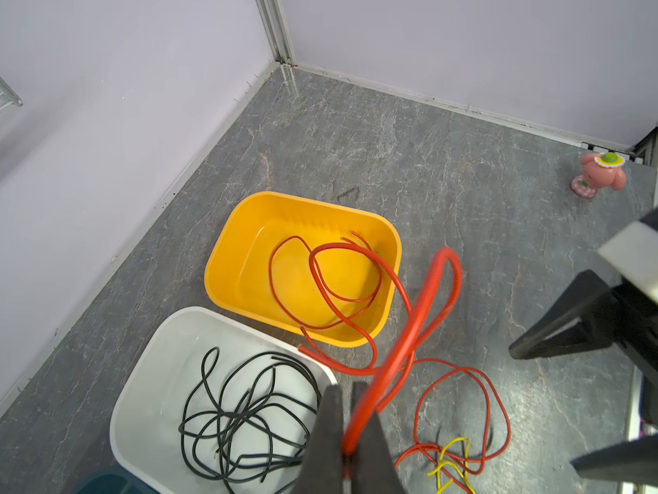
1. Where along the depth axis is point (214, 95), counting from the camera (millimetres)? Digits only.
564
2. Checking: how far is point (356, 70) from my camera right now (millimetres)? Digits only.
577
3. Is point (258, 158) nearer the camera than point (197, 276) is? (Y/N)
N
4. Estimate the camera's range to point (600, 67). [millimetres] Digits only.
386
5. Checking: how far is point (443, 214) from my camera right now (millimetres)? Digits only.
420
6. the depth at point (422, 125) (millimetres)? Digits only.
494
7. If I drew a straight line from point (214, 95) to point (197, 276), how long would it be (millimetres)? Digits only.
348
